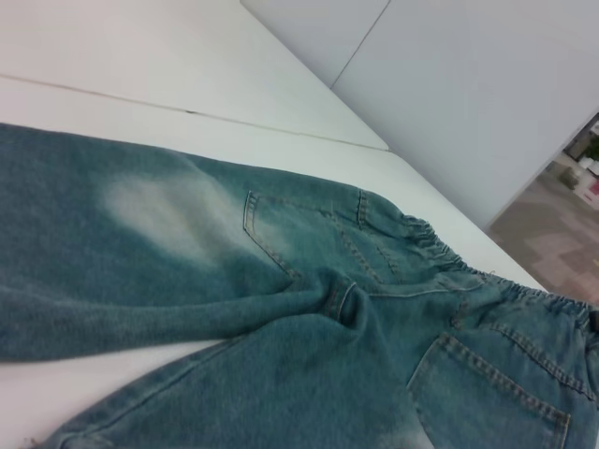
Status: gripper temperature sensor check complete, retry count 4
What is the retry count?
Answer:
The retry count is 4.
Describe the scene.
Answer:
A pair of blue denim trousers with an elasticated waist and faded patches lies on a white surface. Behind it is a pale panel or wall, and a blurry floor area with some clutter shows at the right edge.
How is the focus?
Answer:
The image is a little soft, and the background at the right edge is blurry.
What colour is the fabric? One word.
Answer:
Blue
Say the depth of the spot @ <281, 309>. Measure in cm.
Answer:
It's 34.3 cm away.
